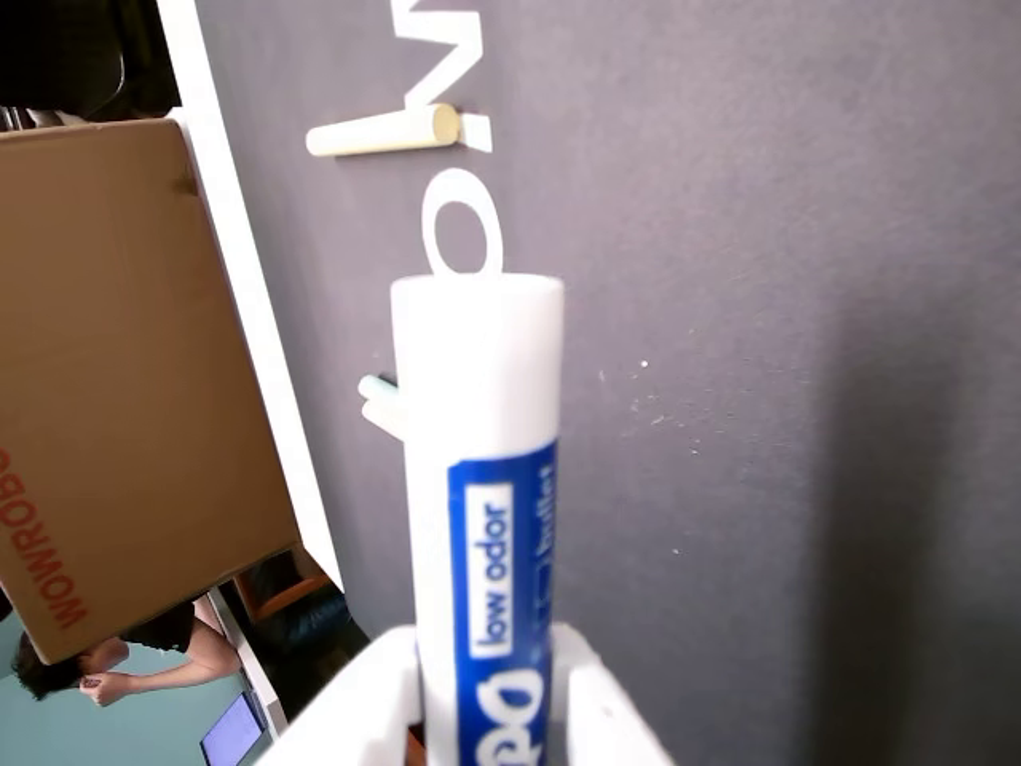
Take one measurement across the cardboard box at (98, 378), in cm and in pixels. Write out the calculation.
Real size ≈ 40.1 cm
Edges: (28, 131), (165, 610)
Size in pixels = √((165 - 28)² + (610 - 131)²) = 498 px
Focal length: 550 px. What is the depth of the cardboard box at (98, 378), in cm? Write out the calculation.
Depth = focal length · real size / size in pixels = 550 · 40.1 / 498 = 44.3 cm
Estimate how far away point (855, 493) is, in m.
0.10
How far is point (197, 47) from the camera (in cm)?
27.7
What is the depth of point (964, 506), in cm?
8.4
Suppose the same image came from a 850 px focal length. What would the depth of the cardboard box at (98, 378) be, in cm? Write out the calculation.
Depth = focal length · real size / size in pixels = 850 · 40.1 / 498 = 68.4 cm
